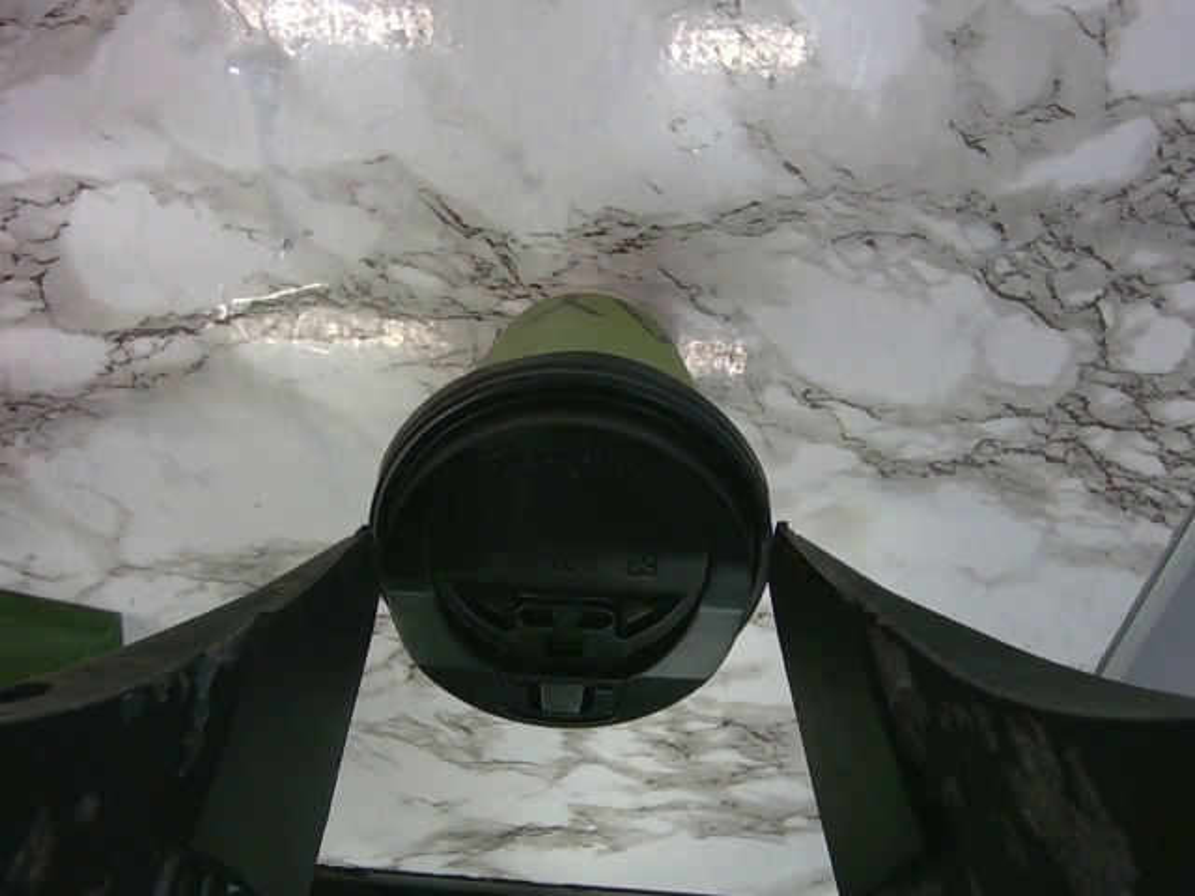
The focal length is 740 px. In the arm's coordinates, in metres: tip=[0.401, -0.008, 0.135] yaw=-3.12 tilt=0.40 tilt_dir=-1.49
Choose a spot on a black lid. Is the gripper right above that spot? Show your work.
Black lid: at (570, 532)
Where the gripper would land: (573, 541)
Error right in the picture ≈ -0.001 m
Error up in the picture ≈ 0.002 m
Picture right, in the arm's axes = (cos(yaw), sin(yaw)) = (cos(-3.12), sin(-3.12)) = (-1.000, -0.022)
Picture up, in the arm's axes = (-sin(yaw), cos(yaw)) = (0.022, -1.000)
Move = error right × picture right + error up × picture up = -0.001 × (-1.000, -0.022) + 0.002 × (0.022, -1.000) = (0.001, -0.002) m
New position = tip + move = (0.401, -0.008) + (0.001, -0.002) = (0.402, -0.010) m
Distance to move = √(0.001² + (-0.002)²) = 0.002 m
Lined up (within 0.02 m)? 0.002 < 0.02, so yes
